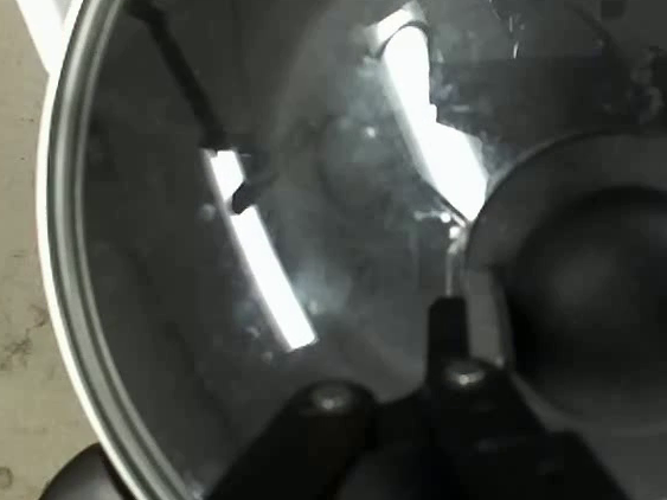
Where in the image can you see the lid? (340, 97)
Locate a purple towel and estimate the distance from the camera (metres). can't see any purple towel
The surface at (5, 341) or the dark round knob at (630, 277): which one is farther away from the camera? surface at (5, 341)
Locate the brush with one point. brush not found
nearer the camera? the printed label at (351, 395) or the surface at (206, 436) no printed label in this image
